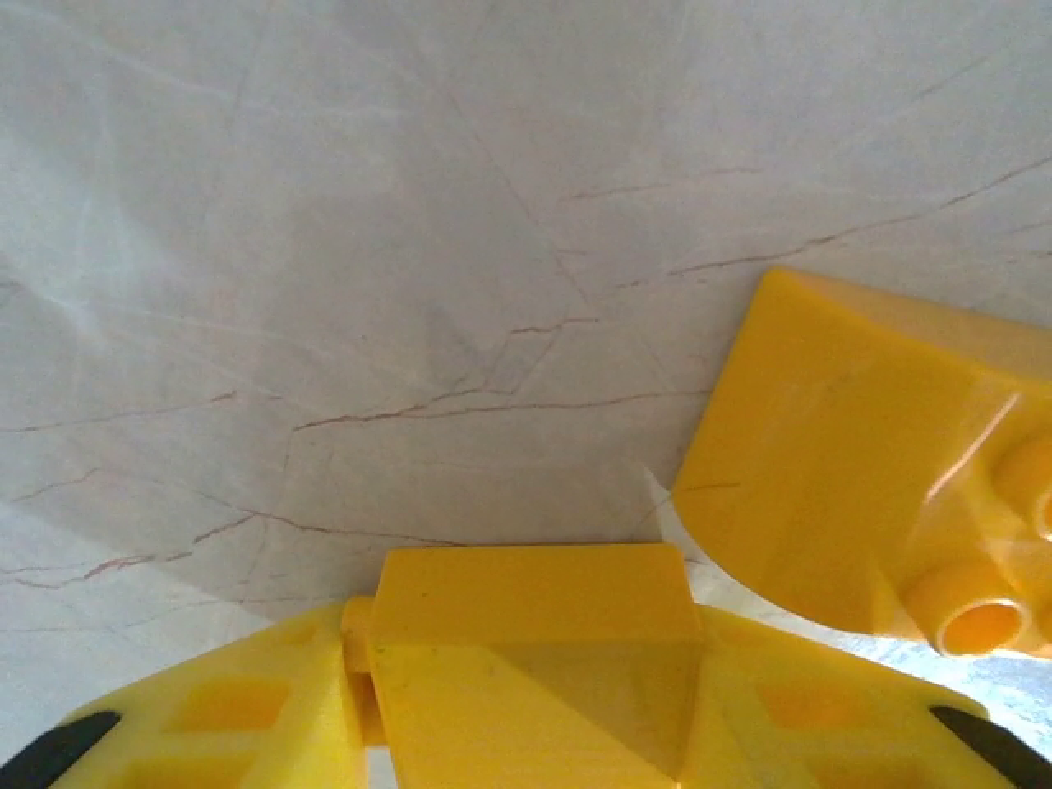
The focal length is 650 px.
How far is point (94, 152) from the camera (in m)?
0.060
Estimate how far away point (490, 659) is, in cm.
7.4
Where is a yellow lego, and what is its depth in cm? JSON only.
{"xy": [863, 480], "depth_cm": 6.1}
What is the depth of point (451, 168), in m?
0.061
